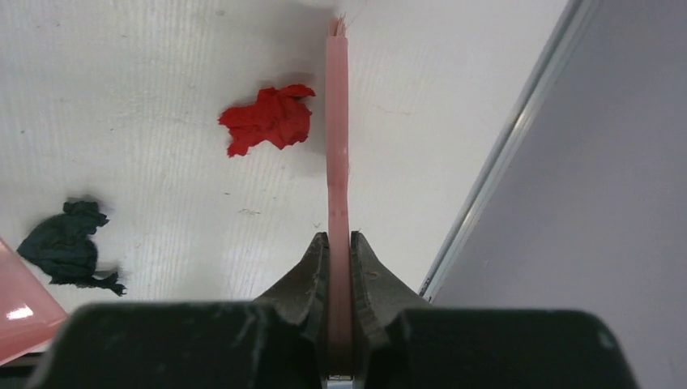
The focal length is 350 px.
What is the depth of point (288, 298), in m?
0.079
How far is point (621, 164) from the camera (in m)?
0.269
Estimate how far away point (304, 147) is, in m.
0.272
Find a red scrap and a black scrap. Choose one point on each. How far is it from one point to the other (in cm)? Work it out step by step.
Red scrap: pixel (270, 119), depth ~ 23.5 cm
Black scrap: pixel (68, 242), depth ~ 25.4 cm
Difference in the image plane ~ 17.5 cm
Depth difference = 25.4 - 23.5 = 1.9 cm
Straight-line distance = sqrt(difference in the image plane**2 + depth difference**2) = sqrt(17.5**2 + 1.9**2) = 17.6 cm
